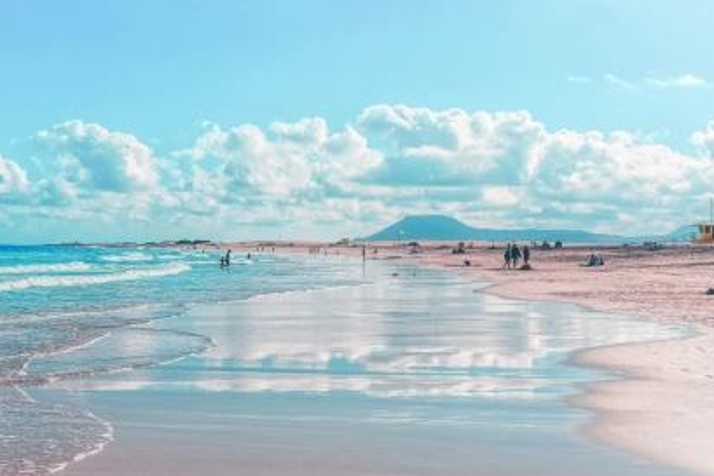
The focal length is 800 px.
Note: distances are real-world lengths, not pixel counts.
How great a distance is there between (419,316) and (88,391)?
46.6ft

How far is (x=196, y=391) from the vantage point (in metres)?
11.6

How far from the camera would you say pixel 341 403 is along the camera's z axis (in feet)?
35.3

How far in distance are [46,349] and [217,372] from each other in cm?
516

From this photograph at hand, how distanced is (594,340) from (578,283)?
85.6 feet

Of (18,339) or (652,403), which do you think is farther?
(18,339)

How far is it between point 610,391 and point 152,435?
6.58 m

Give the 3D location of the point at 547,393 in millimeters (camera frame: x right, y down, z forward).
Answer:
(2658, 2222, 11735)

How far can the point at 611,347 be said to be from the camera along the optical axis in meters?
16.7

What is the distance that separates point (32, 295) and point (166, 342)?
18636 millimetres

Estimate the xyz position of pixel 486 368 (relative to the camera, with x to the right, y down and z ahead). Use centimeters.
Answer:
(217, 226, 1404)

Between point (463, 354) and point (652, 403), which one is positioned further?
point (463, 354)

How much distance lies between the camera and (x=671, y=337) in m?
18.4

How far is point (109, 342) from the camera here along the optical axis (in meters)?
17.7

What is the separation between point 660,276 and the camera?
155 feet

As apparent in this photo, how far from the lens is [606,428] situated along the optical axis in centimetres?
943

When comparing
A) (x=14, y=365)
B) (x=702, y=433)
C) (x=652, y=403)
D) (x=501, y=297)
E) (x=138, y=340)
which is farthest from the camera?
(x=501, y=297)

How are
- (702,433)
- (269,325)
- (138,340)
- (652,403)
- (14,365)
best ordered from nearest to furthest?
1. (702,433)
2. (652,403)
3. (14,365)
4. (138,340)
5. (269,325)

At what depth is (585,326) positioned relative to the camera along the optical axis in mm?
21305

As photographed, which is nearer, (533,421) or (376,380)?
(533,421)

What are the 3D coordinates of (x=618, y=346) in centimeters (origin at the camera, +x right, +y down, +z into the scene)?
(523, 221, 1693)

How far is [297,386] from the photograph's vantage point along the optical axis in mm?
12127

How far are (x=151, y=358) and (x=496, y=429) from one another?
8153 millimetres
